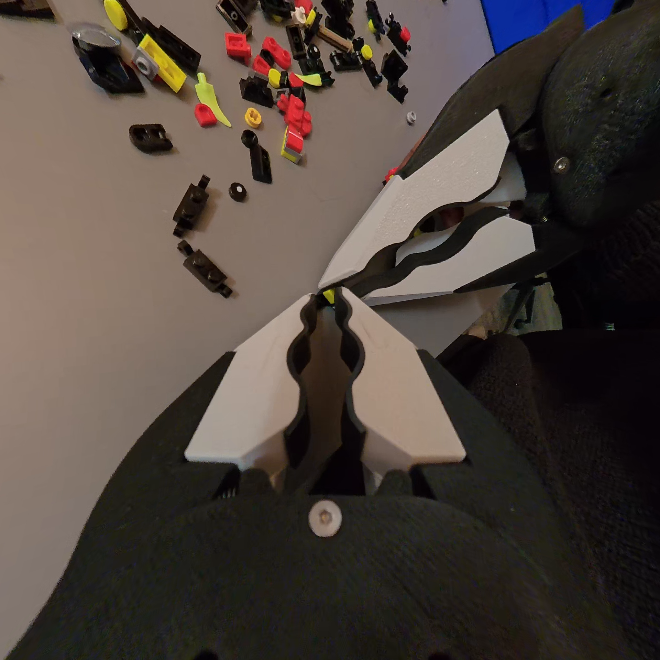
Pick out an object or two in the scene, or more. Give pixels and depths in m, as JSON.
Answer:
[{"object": "grey table", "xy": [71, 321], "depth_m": 0.096}, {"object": "blue bin", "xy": [517, 21], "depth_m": 0.298}]

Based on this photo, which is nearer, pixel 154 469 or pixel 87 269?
pixel 154 469

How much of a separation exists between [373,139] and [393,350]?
0.169 meters

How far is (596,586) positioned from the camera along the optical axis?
12.0 cm

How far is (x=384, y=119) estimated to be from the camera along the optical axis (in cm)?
20.1

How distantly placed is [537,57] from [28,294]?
191 mm

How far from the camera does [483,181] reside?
4.60 inches

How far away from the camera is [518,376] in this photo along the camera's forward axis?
0.195 m

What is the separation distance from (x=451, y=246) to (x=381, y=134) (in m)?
0.117

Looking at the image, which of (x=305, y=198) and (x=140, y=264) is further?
(x=305, y=198)

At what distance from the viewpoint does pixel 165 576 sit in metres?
0.043

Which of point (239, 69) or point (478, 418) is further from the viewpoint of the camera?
point (239, 69)

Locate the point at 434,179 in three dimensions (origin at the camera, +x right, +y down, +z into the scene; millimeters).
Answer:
(44, -63, 116)

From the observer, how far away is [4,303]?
3.43 inches

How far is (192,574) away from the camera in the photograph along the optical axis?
4.3 cm

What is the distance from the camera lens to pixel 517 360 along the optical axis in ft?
0.692

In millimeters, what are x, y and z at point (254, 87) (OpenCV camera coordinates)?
(-38, -120, 137)
